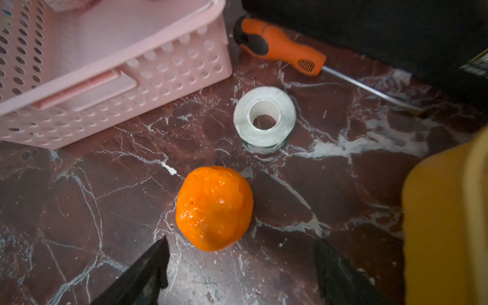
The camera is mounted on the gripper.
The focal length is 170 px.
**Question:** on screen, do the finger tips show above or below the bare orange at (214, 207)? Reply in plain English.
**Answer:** The finger tips appear below the bare orange at (214, 207) in the photo.

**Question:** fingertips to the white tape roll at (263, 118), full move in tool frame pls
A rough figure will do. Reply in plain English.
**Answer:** The gripper should go 2 centimeters to the right, 4 centimeters up and 11 centimeters forward.

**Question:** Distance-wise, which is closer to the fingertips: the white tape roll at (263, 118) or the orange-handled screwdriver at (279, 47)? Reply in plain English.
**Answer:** Closer one's the white tape roll.

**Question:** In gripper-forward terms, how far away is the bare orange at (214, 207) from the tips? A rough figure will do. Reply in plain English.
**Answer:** Close to 3 centimeters.

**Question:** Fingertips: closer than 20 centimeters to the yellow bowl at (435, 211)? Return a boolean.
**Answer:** true

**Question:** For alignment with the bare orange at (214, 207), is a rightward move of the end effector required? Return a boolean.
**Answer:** false

